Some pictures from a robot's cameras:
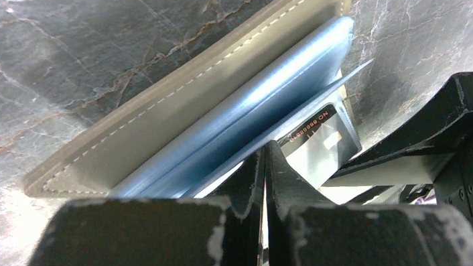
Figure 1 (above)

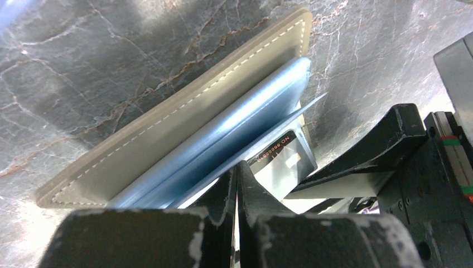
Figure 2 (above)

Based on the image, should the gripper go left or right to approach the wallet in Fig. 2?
left
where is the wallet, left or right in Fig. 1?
left
